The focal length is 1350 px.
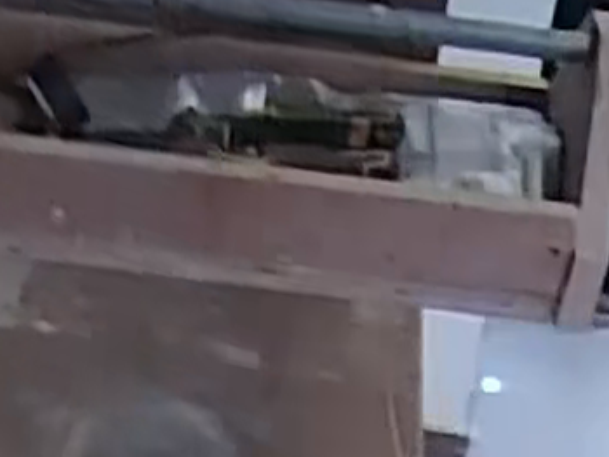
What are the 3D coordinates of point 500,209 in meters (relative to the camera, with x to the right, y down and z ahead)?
(0.105, -0.010, 0.731)

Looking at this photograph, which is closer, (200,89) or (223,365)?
(223,365)

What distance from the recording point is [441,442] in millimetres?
2006

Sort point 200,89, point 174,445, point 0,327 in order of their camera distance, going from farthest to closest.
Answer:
point 200,89 → point 0,327 → point 174,445

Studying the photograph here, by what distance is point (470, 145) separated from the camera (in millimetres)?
817

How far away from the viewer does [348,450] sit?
0.656 meters

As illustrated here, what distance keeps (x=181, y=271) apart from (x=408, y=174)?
5.59 inches

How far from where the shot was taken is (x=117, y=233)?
76.0 centimetres

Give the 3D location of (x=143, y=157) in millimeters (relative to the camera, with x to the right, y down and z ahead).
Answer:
(-89, -39, 748)

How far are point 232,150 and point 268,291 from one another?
0.277ft

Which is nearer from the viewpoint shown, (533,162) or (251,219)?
(251,219)

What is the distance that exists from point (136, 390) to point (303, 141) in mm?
196

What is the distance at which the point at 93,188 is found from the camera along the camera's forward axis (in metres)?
0.750

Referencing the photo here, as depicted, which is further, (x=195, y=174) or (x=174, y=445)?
(x=195, y=174)

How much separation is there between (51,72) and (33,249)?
0.102 m

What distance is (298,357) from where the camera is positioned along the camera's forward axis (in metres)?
0.724

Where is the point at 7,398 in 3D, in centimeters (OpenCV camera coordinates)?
(-14.9, 8.6, 67.2)

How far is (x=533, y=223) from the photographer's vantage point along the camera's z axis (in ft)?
2.420

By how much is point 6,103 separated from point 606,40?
348 millimetres

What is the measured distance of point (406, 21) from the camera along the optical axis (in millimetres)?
814

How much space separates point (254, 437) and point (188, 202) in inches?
5.98

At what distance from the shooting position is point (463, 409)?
6.510 feet

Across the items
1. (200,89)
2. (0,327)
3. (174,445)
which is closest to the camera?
(174,445)
